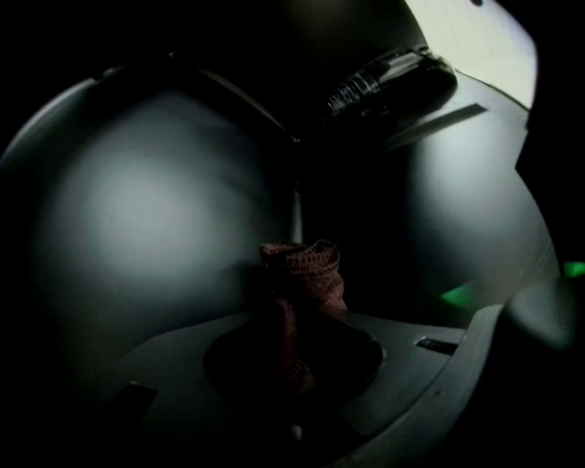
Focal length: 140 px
lens-to-cloth at <306, 274> distance:
0.095 metres
the surface at <329, 288> observed depth:
0.099 metres
farther from viewpoint the surface at <330, 282> vs the surface at <301, 205>:
the surface at <301, 205>
the surface at <239, 199>/the surface at <208, 243> farther from lens:
the surface at <239, 199>
camera-to-surface at <226, 308> distance:
0.097 metres
the surface at <330, 282> → the cloth at <306, 274> length:
0.021 metres
camera depth of the surface at <195, 315>:
0.080 metres
3D distance between the surface at <226, 308> and the surface at <208, 243>:
0.055 metres
